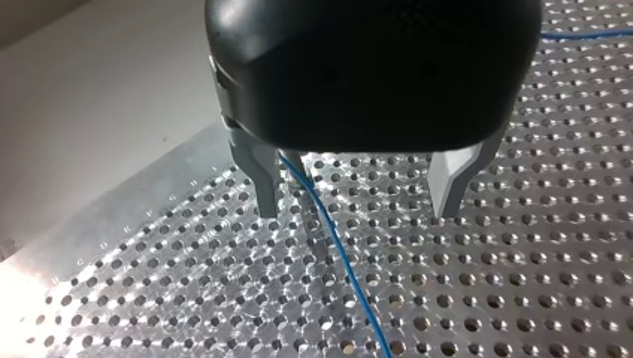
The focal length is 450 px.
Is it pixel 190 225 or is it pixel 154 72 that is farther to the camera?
pixel 154 72

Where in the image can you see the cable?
[341, 249]

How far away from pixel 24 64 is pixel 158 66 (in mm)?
653

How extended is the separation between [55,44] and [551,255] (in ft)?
7.24

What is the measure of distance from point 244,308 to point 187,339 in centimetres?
3.9

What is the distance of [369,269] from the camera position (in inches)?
11.45

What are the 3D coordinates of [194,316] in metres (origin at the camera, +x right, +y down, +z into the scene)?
(-0.082, 0.080, 0.294)

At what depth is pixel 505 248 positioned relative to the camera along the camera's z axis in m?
0.28

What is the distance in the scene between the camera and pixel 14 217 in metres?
1.35

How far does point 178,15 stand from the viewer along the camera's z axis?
1.91 m

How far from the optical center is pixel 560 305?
0.26m

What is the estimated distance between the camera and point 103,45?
1.86 metres

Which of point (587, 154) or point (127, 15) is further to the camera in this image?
point (127, 15)

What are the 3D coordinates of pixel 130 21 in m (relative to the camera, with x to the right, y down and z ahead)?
(-0.817, -0.735, 1.949)

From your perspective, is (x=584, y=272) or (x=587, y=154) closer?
(x=584, y=272)

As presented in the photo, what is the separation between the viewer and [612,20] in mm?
393

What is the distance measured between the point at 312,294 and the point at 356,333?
0.04m

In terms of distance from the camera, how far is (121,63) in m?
1.76
